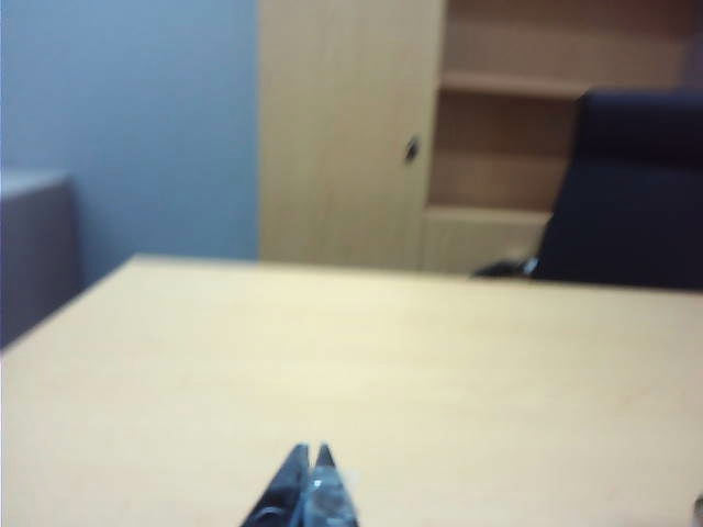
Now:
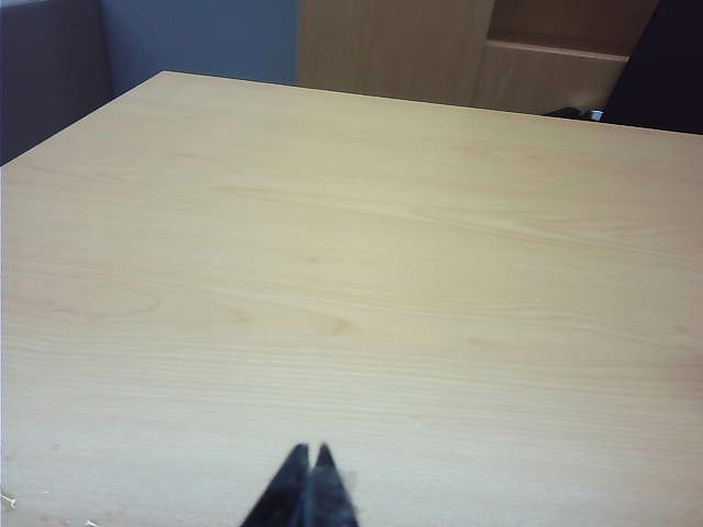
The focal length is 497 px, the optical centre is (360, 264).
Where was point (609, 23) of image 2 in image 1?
[529, 186]
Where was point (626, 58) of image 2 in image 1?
[549, 216]
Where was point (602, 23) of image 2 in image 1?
[523, 187]
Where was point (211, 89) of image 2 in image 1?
[180, 283]
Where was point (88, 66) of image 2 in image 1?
[57, 252]
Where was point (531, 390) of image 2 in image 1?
out of view
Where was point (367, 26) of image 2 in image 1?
[320, 206]
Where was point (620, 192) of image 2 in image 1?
[553, 356]
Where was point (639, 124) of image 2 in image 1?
[570, 273]
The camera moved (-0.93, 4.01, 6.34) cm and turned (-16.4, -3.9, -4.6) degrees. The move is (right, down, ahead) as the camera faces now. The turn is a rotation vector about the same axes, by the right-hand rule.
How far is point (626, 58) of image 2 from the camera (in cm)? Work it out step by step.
In image 1: (549, 216)
Lens distortion: small
Corrected for the turn = (549, 216) rotated by (16.4, 3.9, 4.6) degrees = (613, 79)
Disparity in y = 79 - 58 = 21 px
Pixels from centre = 79 - 264 = -185 px
Depth = (focal length * move down - pixels from centre * move ahead) / disparity = (497 * 4.01 - (-185) * 6.34) / 21 = (1992.97 - (-1172.9)) / 21 = 3165.87 / 21 = 150.8 cm
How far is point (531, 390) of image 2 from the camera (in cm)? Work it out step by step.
In image 1: out of view, so can't triangulate
Depth ≈ 31.3 cm
